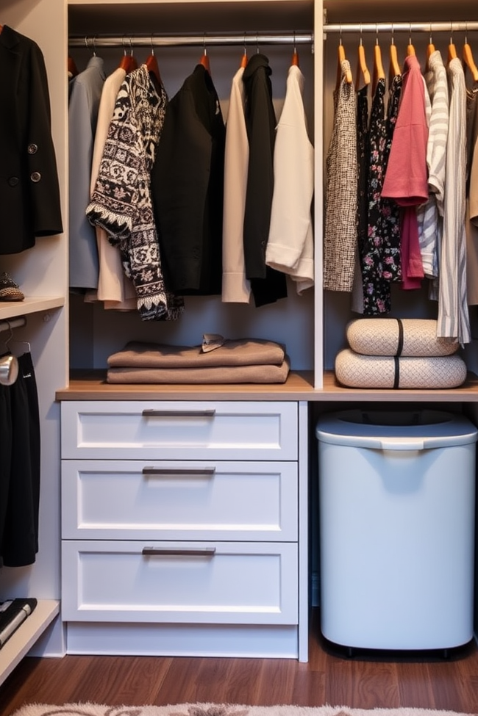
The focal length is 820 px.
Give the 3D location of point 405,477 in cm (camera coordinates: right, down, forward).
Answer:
(46, 33, 227)

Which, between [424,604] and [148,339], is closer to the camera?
[424,604]

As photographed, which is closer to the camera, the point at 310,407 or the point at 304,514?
the point at 304,514

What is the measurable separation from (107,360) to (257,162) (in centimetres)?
78

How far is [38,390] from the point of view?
2.39m

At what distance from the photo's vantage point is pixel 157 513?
93.3 inches

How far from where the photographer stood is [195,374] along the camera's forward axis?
2414 mm

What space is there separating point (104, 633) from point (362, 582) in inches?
29.6

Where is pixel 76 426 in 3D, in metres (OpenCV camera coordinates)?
(-0.46, 0.19, 2.38)

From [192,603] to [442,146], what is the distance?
146 cm

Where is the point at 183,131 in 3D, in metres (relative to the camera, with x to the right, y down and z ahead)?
(-0.16, -0.65, 2.32)

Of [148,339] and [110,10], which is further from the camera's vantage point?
[148,339]

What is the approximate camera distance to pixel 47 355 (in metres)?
2.38

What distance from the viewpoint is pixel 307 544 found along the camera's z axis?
2.37 meters

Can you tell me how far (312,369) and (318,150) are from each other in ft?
2.74

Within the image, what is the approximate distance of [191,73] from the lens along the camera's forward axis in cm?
266

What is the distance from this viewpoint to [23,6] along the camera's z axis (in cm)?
230

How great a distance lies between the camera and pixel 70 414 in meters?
2.38

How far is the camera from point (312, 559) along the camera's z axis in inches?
110

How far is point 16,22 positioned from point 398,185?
1.17 metres

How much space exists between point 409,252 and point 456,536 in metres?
0.81
